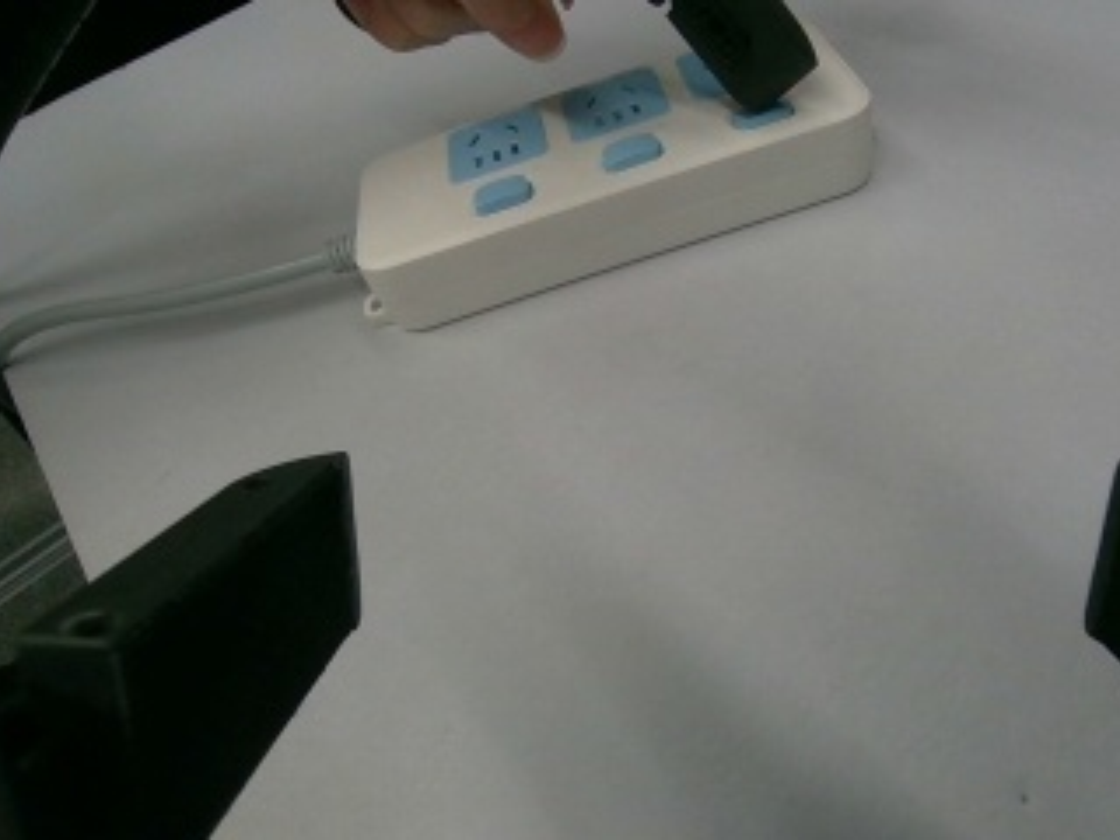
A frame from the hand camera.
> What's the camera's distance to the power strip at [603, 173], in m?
0.231 metres
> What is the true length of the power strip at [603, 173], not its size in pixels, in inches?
6.3 inches
